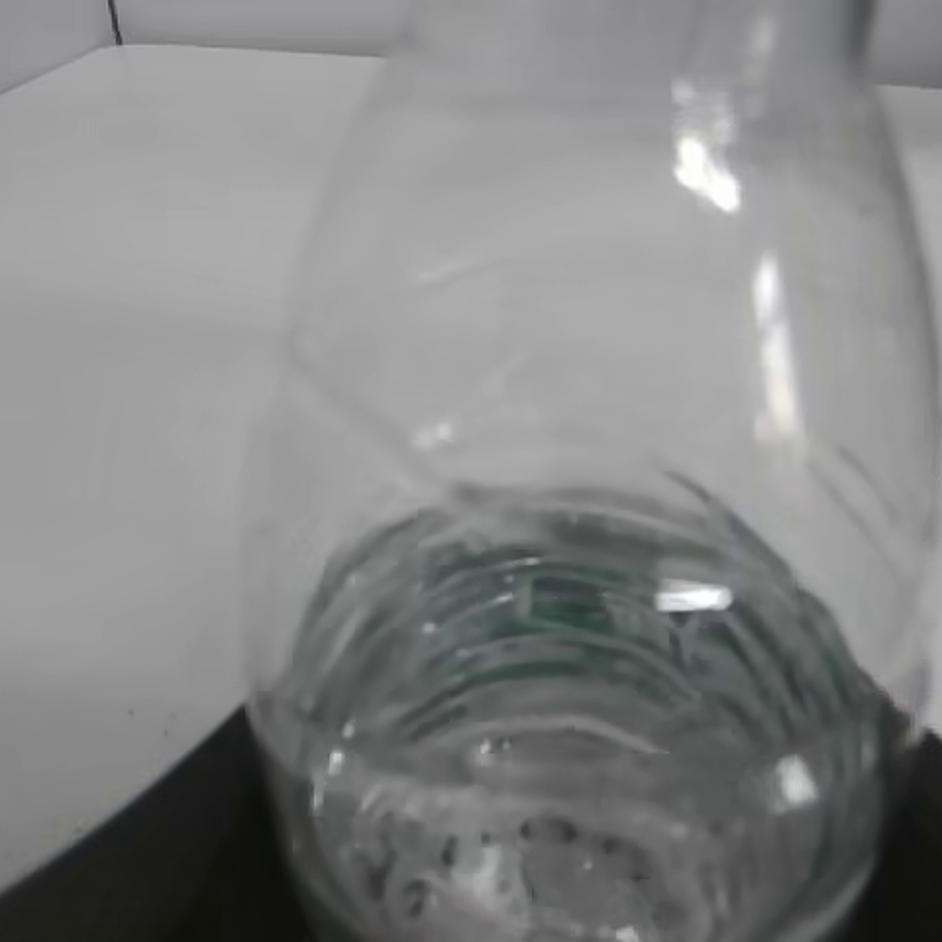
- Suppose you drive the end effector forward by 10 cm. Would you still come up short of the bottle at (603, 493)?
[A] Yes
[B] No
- A
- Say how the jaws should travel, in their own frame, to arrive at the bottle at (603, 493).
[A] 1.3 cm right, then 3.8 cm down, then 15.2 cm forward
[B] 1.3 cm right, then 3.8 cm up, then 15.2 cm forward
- A
